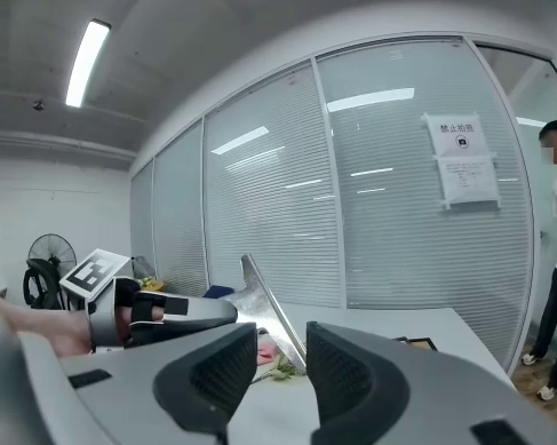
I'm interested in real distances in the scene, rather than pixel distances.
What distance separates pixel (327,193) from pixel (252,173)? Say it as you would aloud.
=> Fifty-six centimetres.
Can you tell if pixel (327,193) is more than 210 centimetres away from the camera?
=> No.
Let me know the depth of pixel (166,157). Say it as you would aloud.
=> One hundred ninety-one centimetres.
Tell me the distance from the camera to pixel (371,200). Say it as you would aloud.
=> Eighty-two centimetres.
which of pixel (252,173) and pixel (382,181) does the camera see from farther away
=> Pixel (252,173).
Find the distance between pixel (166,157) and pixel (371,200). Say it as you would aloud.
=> Two hundred twenty-seven centimetres.
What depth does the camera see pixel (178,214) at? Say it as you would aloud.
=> One hundred sixty-seven centimetres.
